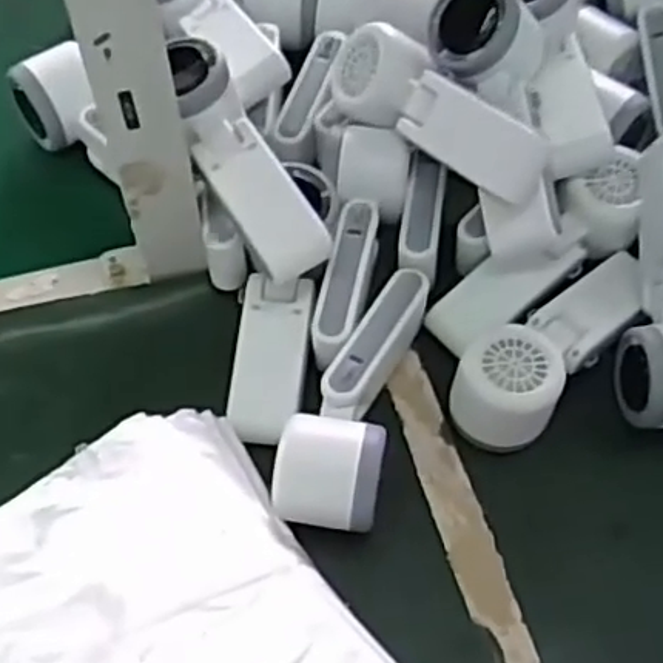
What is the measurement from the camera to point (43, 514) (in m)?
0.452

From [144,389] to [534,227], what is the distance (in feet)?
0.802

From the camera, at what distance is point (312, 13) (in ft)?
2.241

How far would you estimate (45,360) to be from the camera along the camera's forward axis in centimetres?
55.3

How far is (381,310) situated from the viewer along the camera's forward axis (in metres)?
0.533

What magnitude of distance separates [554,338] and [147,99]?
0.254 m

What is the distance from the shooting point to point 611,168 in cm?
57.5

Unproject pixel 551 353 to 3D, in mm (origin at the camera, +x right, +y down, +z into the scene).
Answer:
(123, 13, 513)

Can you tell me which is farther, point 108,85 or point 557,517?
point 557,517

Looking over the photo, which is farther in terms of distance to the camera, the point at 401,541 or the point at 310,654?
the point at 401,541

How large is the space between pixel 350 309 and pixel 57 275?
0.200 metres

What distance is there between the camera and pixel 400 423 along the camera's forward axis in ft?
1.766

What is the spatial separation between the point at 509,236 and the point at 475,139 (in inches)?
2.33

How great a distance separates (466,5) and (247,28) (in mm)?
152

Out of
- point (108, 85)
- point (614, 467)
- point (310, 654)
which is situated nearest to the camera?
point (310, 654)

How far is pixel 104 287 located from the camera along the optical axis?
0.586 m

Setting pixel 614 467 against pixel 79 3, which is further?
pixel 614 467

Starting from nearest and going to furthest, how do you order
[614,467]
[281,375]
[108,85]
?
[108,85] → [281,375] → [614,467]

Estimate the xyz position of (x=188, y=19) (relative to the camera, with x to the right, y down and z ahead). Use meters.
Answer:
(-0.097, -0.210, 0.663)

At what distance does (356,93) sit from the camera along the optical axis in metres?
0.592

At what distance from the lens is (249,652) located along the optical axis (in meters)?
0.415

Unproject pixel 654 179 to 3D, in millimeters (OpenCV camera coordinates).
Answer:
(187, -86, 544)

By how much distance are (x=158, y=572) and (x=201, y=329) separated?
162mm
